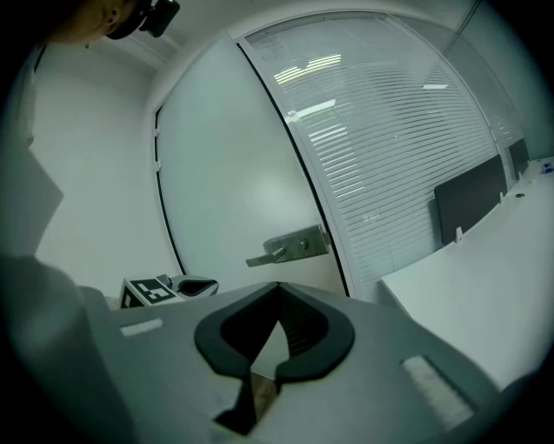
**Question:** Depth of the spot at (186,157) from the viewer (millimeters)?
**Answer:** About 600mm.

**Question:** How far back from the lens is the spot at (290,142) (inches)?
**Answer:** About 17.8in.

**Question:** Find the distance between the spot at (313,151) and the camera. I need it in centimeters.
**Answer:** About 41.6cm.

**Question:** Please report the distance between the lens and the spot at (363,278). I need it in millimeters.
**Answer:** About 423mm.

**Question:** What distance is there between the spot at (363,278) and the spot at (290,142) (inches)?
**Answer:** About 23.2in.

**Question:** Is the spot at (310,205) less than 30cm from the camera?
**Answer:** Nope.

